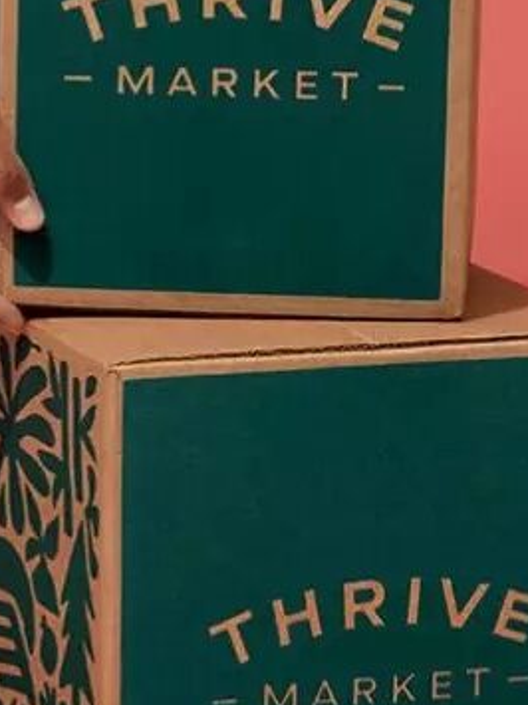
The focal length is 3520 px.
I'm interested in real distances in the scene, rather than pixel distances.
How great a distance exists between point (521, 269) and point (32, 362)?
137 centimetres

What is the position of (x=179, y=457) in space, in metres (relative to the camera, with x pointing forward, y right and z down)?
(1.84, -0.04, 0.05)

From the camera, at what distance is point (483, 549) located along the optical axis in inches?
74.7

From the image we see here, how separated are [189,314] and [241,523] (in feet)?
0.41

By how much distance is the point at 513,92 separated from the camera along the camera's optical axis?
3508 mm

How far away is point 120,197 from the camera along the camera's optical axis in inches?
74.6

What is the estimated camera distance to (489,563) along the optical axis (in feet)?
6.23

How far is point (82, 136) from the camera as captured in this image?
74.4 inches

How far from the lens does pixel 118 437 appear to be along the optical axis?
1.83 meters

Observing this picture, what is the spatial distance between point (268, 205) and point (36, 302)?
142 mm

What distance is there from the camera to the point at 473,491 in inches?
74.3

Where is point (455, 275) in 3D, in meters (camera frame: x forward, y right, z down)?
(1.90, 0.10, -0.04)

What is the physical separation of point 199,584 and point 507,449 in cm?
18

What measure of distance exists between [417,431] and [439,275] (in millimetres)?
89

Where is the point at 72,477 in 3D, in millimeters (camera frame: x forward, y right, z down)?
(1877, -102, 67)

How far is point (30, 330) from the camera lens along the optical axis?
1923mm

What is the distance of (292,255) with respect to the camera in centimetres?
190

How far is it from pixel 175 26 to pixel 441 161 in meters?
0.16
